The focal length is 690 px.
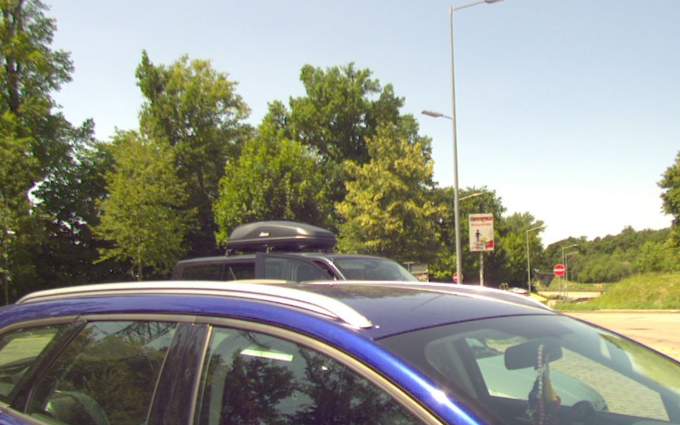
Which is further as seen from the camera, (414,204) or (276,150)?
(276,150)

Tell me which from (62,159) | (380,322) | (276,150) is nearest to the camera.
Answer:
(380,322)

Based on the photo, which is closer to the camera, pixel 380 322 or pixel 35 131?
pixel 380 322

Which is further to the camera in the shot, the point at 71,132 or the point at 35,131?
the point at 71,132

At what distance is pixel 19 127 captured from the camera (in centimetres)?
3559

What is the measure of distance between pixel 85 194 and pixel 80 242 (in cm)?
258

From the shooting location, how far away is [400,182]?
24.4 meters

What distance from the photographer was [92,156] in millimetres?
48965

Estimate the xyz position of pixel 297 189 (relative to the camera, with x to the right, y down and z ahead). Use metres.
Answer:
(-2.14, -1.07, 35.43)

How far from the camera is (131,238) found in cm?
3367

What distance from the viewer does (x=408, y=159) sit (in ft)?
80.7

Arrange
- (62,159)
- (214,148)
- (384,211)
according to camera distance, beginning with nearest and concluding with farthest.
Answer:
(384,211), (62,159), (214,148)

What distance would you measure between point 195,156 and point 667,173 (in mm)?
33043

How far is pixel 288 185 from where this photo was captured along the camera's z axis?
1390 inches

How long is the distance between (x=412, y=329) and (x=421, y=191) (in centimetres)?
2216

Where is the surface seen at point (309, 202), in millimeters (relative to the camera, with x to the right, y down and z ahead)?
(-1522, -443, 35275)

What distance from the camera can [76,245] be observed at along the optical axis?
41.1m

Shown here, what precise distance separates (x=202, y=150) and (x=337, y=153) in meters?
22.5

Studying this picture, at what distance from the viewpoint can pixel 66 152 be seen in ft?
136

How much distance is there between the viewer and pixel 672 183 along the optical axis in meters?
49.1

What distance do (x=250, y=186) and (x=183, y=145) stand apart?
12.4 meters

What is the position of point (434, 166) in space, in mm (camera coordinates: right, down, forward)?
(3334, -1520, 24500)

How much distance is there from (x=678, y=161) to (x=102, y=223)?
40146 millimetres
